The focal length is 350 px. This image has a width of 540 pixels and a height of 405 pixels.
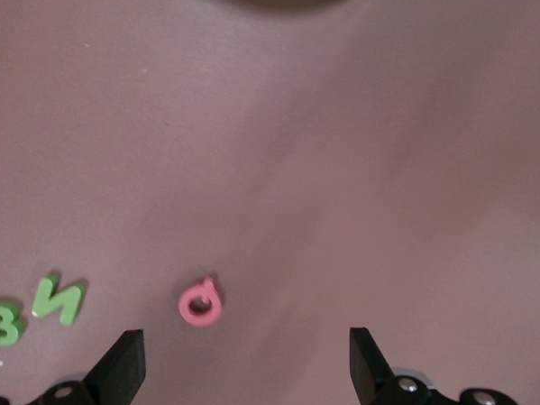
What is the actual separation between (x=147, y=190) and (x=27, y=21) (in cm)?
13.1

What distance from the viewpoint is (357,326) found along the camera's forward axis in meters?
0.297

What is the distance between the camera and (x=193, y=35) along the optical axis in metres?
0.238

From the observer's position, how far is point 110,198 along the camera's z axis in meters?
0.252

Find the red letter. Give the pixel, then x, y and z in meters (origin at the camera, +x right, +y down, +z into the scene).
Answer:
[200,305], at (-0.055, 0.081, 0.275)

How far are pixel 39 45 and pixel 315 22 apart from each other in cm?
18.5

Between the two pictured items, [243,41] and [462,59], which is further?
[462,59]

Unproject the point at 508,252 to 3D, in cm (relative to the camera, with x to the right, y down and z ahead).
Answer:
(21.0, 4.4, 30.3)

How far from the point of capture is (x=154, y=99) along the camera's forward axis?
24.3 cm

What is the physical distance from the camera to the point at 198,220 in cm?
26.2

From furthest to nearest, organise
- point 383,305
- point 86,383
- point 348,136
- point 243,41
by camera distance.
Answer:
point 383,305 > point 348,136 > point 243,41 > point 86,383

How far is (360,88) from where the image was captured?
0.849 feet

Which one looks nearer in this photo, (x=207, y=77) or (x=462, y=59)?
(x=207, y=77)

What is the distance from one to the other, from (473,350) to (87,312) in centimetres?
33.7

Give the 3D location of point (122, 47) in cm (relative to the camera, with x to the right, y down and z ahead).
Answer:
(-9.9, -10.4, 23.4)

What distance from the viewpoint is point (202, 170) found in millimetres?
256

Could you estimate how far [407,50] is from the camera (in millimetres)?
258

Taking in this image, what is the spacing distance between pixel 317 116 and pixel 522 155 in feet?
0.582
